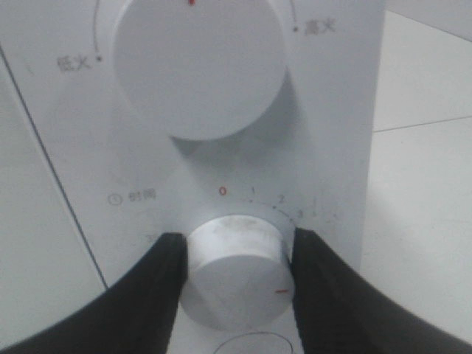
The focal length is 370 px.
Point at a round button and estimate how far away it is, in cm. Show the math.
Location: (200, 68)
Edge pixels: (114, 70), (285, 70)
Apparent size = 285 - 114 = 171 px
Real size ~ 3.6 cm
Depth = focal length * real size / apparent size = 370 * 3.6 / 171 = 7.8 cm
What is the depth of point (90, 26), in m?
0.088
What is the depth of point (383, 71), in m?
0.566
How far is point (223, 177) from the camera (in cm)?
11.2
